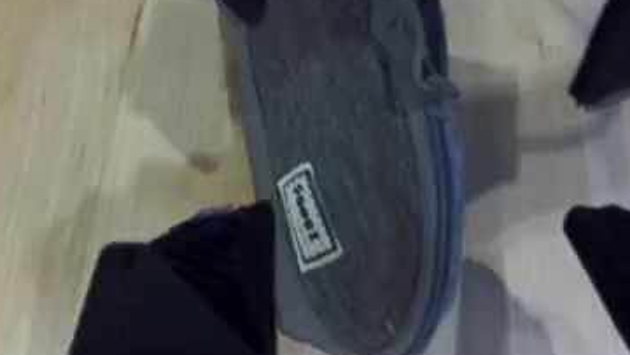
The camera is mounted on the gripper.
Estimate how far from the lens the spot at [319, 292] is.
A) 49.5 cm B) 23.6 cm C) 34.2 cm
B)
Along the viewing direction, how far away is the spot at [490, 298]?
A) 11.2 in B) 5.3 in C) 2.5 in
A)
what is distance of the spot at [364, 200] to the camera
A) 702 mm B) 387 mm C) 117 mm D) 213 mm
D)
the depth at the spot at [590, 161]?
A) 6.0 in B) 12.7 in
B)
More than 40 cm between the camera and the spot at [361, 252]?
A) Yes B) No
B)
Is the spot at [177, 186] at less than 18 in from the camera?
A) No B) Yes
B)
